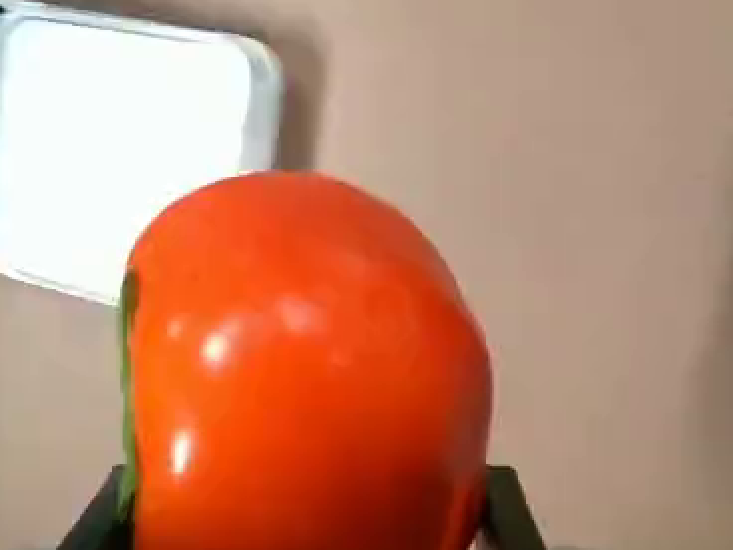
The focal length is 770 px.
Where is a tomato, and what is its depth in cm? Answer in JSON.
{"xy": [311, 367], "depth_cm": 11.9}
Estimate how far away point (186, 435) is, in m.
0.119
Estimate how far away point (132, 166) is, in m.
0.378
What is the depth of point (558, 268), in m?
0.358
